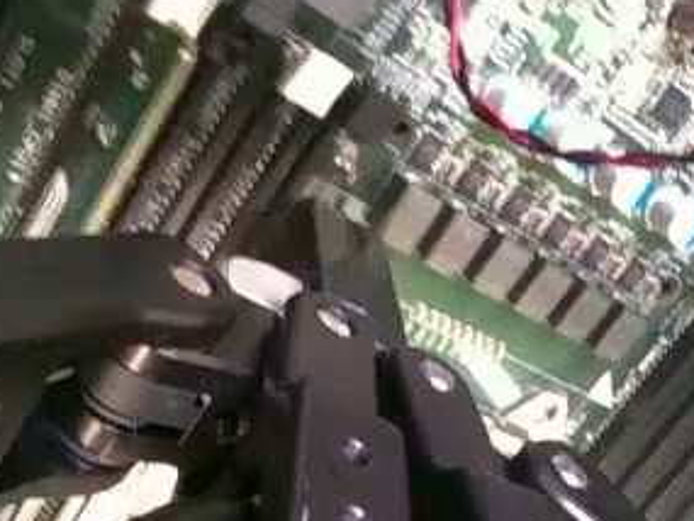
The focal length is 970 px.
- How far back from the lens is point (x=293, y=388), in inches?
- 3.8 inches.
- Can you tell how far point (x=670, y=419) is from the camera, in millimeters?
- 197 millimeters.
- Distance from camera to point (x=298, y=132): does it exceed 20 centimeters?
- No.
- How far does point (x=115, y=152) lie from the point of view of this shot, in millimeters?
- 116 millimeters.
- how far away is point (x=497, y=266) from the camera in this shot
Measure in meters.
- 0.163 meters.
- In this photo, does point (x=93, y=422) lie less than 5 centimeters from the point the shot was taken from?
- No.
